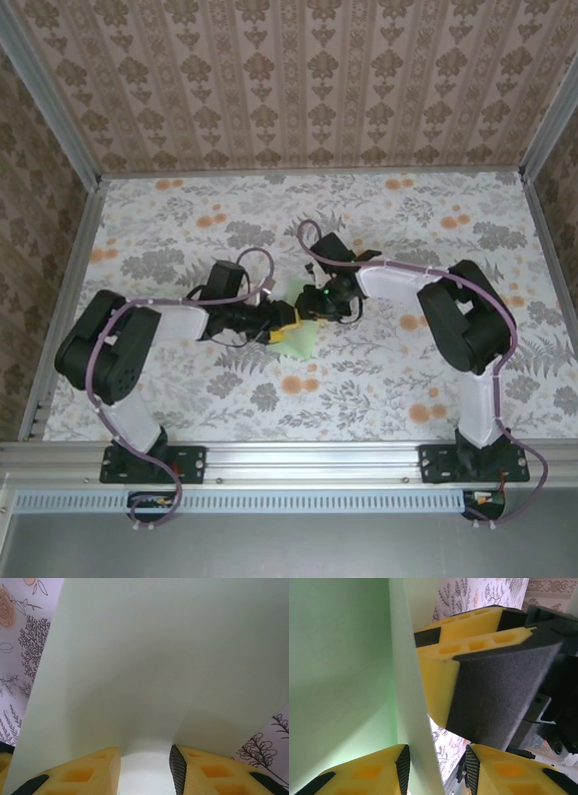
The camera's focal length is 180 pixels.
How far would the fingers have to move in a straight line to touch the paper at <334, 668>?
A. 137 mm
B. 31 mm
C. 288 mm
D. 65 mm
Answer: D. 65 mm
